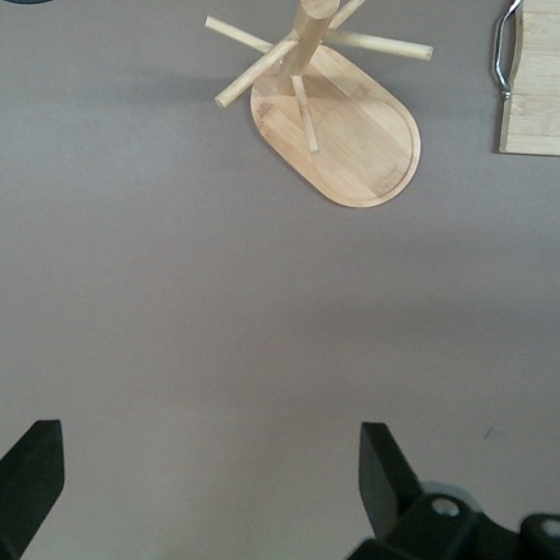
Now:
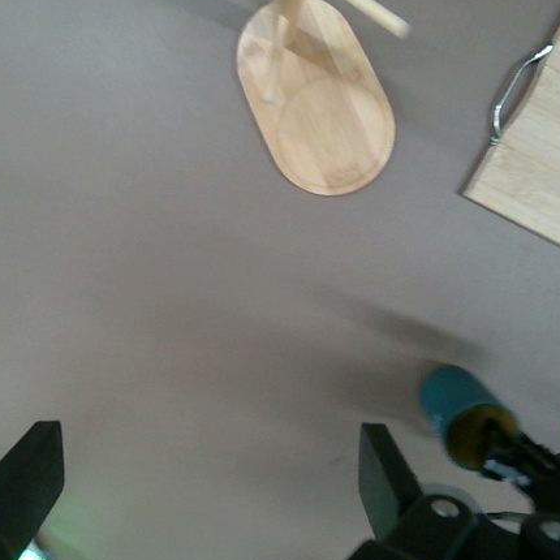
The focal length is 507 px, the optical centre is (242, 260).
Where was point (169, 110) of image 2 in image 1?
[213, 189]
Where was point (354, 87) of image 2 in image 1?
[365, 102]
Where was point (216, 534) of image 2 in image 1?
hidden
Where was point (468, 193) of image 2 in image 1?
[503, 148]
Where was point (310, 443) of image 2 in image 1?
[458, 428]
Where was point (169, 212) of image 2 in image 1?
[249, 277]
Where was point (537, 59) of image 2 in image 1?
[513, 10]
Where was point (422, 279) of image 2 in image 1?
[495, 240]
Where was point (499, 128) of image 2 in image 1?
[506, 82]
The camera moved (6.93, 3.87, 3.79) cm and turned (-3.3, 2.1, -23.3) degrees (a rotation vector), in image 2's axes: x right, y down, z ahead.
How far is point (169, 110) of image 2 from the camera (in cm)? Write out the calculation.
Match in image 1: (213, 189)
Lens distortion: small
With the camera's turn undone = (213, 189) rotated by (3.3, -2.1, 23.3) degrees = (231, 150)
Parallax in x = 231 - 169 = 62 px
Pixels from centre = 231 - 242 = -11 px
Depth = (focal length * move right - pixels from centre * move ahead) / parallax = (507 * 6.93 - (-11) * 3.79) / 62 = (3513.51 - (-41.69)) / 62 = 3555.2 / 62 = 57.3 cm
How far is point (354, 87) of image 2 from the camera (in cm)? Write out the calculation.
Match in image 1: (365, 102)
Lens distortion: small
With the camera's turn undone = (365, 102) rotated by (3.3, -2.1, 23.3) degrees = (406, 131)
Parallax in x = 406 - 354 = 52 px
Pixels from centre = 406 - 242 = 164 px
Depth = (focal length * move right - pixels from centre * move ahead) / parallax = (507 * 6.93 - 164 * 3.79) / 52 = (3513.51 - 621.56) / 52 = 2891.95 / 52 = 55.6 cm
